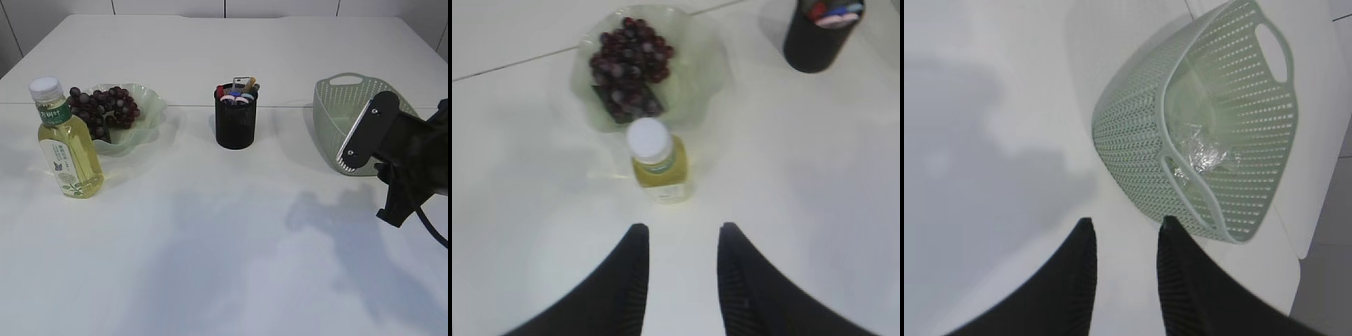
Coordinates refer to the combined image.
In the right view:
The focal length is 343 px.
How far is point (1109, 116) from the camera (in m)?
0.257
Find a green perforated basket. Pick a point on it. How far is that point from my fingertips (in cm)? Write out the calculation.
Where the fingertips would meet: at (1126, 227), depth ≈ 12.1 cm
Green perforated basket: at (1135, 133), depth ≈ 23.0 cm
Ahead = object depth − fingertip depth = 23.0 − 12.1 = 10.9 cm
Right of the fingertips ≈ 0.5 cm
Down from the fingertips ≈ -4.0 cm
Distance = √(ahead² + right² + down²) = √(10.9² + 0.5² + (-4.0)²) = 11.6 cm
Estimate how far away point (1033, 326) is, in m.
0.062
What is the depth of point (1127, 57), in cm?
32.7
